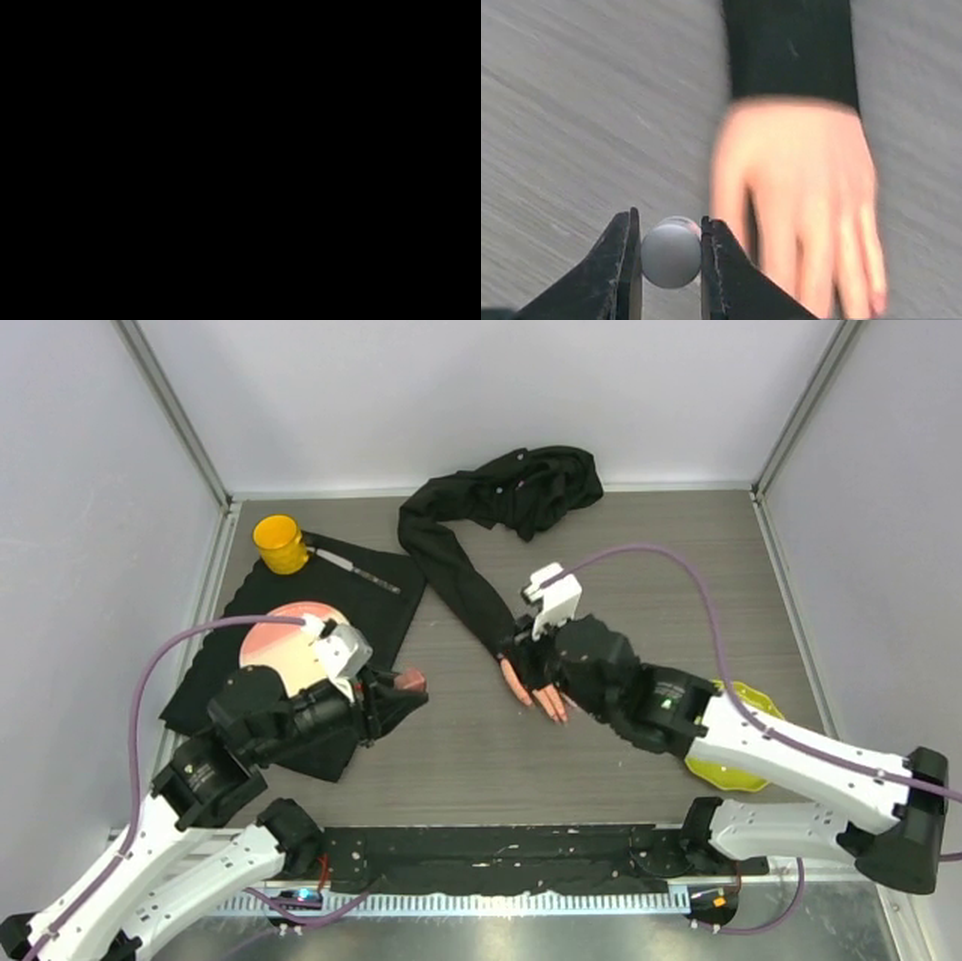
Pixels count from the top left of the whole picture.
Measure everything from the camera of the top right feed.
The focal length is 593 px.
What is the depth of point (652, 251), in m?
0.140
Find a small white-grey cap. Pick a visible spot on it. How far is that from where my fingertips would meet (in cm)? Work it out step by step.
Where the fingertips would meet: at (675, 232), depth ≈ 14.9 cm
Small white-grey cap: at (672, 249), depth ≈ 13.9 cm
Ahead = object depth - fingertip depth = 13.9 - 14.9 = -1.0 cm
Right of the fingertips ≈ -0.1 cm
Down from the fingertips ≈ 0.3 cm
Total distance = √(ahead² + right² + down²) = √((-1.0)² + (-0.1)² + 0.3²) = 1.0 cm
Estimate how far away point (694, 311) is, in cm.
32.2
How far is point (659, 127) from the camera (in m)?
0.346
